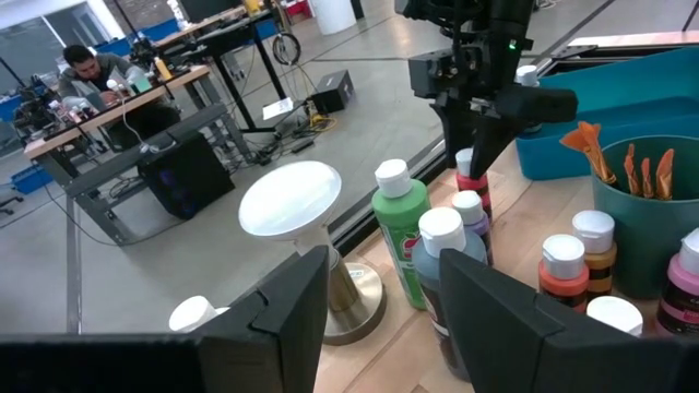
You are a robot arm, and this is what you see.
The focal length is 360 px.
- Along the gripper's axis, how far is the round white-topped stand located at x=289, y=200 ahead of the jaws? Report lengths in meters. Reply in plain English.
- In the pointing direction, the distance still to close between the jaws and the round white-topped stand located at x=289, y=200 is 0.182 m.
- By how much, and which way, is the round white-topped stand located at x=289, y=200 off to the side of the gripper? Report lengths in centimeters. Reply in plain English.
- Measured left/right from the fingertips, the round white-topped stand located at x=289, y=200 sits 6.3 cm left.
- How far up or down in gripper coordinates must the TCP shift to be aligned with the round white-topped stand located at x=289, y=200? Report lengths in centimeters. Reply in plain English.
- The up/down move of the end effector in its own frame that lines it up with the round white-topped stand located at x=289, y=200 is 4.6 cm down.
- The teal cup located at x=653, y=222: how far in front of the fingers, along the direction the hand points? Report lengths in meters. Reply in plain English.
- Depth-wise, along the approach, the teal cup located at x=653, y=222 lies in front of the fingers by 0.130 m.
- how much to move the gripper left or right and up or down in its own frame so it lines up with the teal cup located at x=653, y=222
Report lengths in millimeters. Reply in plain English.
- In the gripper frame, pointing the fingers straight at the teal cup located at x=653, y=222 calls for a shift of 201 mm right and 43 mm down.
